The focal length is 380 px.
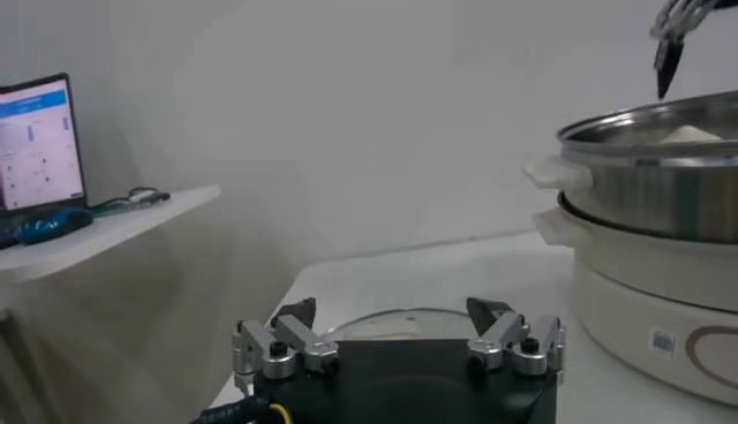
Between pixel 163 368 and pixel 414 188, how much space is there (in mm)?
748

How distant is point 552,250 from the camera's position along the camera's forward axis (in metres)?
0.626

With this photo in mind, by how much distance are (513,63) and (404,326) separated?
0.480 metres

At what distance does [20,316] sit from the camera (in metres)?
0.920

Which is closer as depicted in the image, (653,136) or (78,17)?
(653,136)

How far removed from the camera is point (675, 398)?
321 millimetres

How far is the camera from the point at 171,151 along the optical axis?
764mm

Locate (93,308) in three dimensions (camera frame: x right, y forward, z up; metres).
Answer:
(-0.660, 0.888, -0.219)

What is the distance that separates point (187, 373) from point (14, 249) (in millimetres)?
575

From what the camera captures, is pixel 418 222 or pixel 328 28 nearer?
pixel 328 28

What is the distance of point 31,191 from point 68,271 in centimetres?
25.3

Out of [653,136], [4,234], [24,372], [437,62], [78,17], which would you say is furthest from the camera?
[24,372]

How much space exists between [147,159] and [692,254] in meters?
0.872

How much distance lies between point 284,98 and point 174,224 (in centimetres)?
36.3

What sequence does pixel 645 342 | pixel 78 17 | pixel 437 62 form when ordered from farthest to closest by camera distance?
pixel 78 17, pixel 437 62, pixel 645 342

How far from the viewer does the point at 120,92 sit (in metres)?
0.745

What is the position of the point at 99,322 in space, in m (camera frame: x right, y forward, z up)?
(-0.653, 0.897, -0.254)

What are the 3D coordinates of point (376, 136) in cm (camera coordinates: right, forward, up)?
(0.7, 71.2, 14.8)

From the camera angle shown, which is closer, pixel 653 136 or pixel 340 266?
pixel 653 136

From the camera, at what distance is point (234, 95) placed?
2.362ft

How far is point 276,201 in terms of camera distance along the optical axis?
2.519 ft

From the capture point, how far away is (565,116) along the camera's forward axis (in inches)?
26.13

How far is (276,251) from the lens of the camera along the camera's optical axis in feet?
2.617
